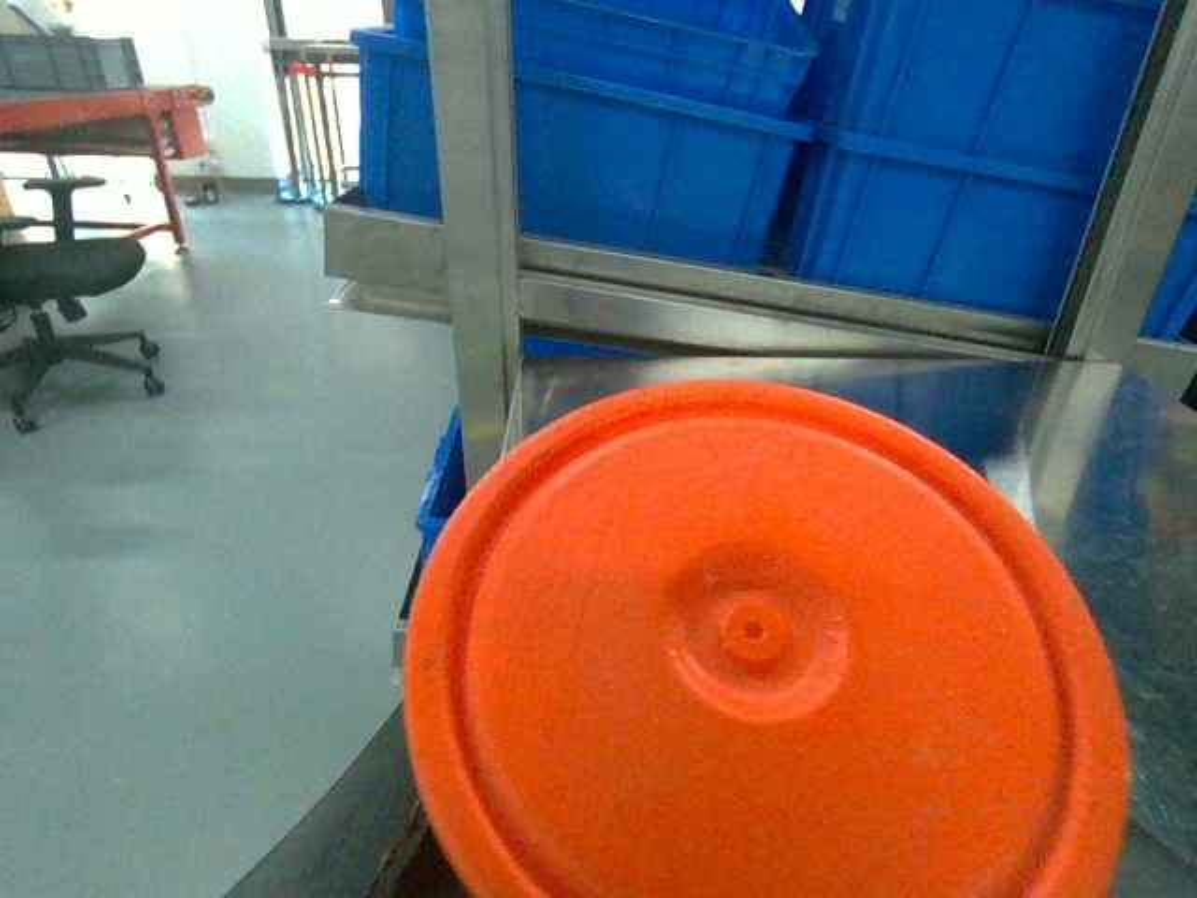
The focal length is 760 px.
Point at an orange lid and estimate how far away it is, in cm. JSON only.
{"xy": [741, 646], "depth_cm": 6.8}
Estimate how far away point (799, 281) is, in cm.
80.6
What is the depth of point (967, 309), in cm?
81.9
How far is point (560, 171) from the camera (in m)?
0.802
